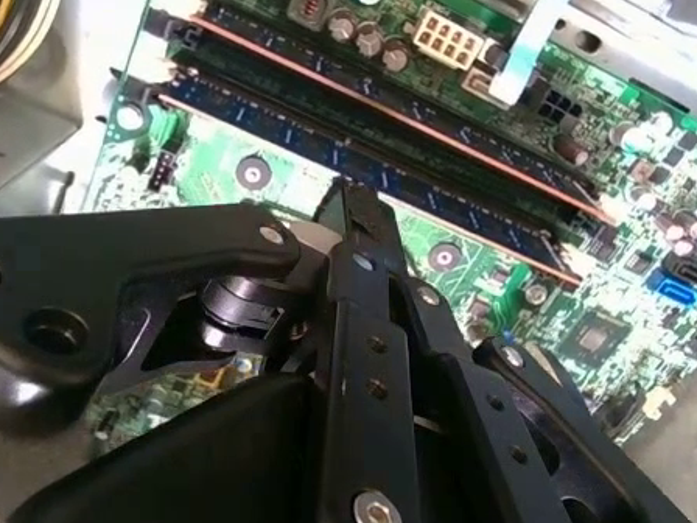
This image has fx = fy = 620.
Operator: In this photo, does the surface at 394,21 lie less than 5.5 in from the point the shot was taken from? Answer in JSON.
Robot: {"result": false}
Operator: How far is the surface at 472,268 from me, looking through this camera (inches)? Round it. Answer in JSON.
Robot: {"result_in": 9}
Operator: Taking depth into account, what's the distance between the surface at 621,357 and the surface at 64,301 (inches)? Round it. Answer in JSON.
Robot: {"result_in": 9}
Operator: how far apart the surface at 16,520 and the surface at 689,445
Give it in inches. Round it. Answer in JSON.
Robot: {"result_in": 10}
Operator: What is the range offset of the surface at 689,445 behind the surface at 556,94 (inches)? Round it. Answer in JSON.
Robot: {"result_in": 2}
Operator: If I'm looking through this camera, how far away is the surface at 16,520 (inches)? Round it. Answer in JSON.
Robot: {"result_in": 2}
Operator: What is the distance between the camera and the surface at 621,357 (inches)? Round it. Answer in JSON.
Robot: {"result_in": 10}
